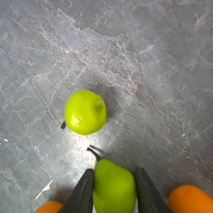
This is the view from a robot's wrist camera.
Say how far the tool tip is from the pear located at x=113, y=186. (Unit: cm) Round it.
2 cm
